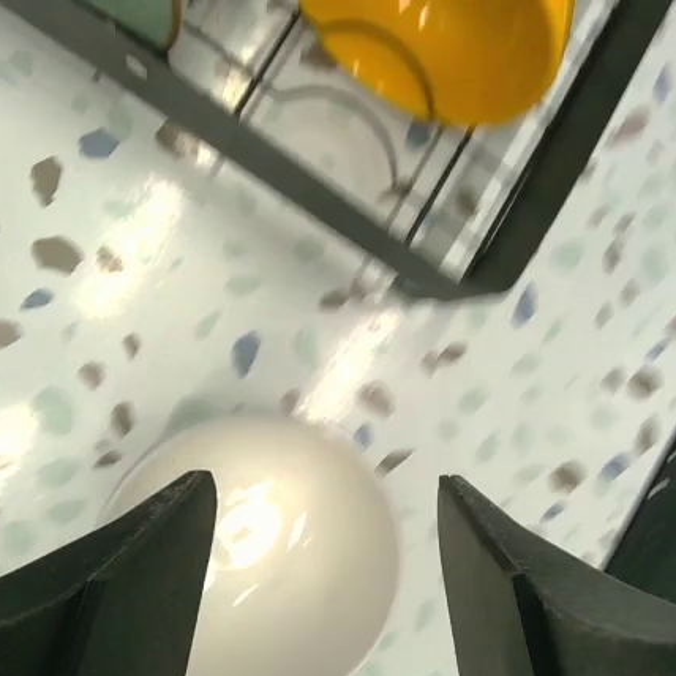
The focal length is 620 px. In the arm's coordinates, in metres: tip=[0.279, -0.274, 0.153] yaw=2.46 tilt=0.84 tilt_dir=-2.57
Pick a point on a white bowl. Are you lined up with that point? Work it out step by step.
White bowl: pixel (302, 583)
Spot straight below the gripper: (236, 420)
Gap right in the image ≈ 0.032 m
Gap up in the image ≈ -0.081 m
Image right, in the arm's axes = (cos(yaw), sin(yaw)) = (cos(2.46), sin(2.46)) = (-0.777, 0.630)
Image up, in the arm's axes = (-sin(yaw), cos(yaw)) = (-0.630, -0.777)
Move = gap right · image right + gap up · image up = 0.032 · (-0.777, 0.630) + (-0.081) · (-0.630, -0.777) = (0.026, 0.083) m
Target = tip + move = (0.279, -0.274) + (0.026, 0.083) = (0.305, -0.191) m
Length of the move = √(0.026² + 0.083²) = 0.087 m
Lined up (within 0.02 m)? 0.087 ≥ 0.02, so no
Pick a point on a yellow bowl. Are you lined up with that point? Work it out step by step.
Yellow bowl: pixel (455, 62)
Spot straight below the gripper: (236, 420)
Gap right in the image ≈ 0.082 m
Gap up in the image ≈ 0.150 m
Image right, in the arm's axes = (cos(yaw), sin(yaw)) = (cos(2.46), sin(2.46)) = (-0.777, 0.630)
Image up, in the arm's axes = (-sin(yaw), cos(yaw)) = (-0.630, -0.777)
Move = gap right · image right + gap up · image up = 0.082 · (-0.777, 0.630) + 0.150 · (-0.630, -0.777) = (-0.158, -0.065) m
Target = tip + move = (0.279, -0.274) + (-0.158, -0.065) = (0.121, -0.339) m
Length of the move = √((-0.158)² + (-0.065)²) = 0.171 m
Lined up (within 0.02 m)? 0.171 ≥ 0.02, so no
